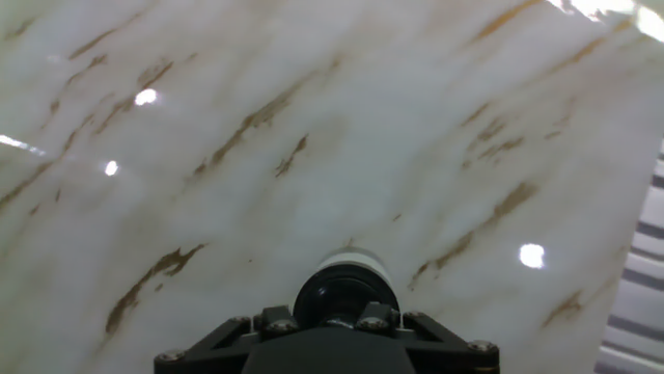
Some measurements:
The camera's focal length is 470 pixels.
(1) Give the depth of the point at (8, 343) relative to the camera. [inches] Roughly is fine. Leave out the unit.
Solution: 16
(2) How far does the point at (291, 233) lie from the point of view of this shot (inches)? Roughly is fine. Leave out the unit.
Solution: 15
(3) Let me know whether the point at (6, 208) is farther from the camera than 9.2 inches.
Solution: Yes
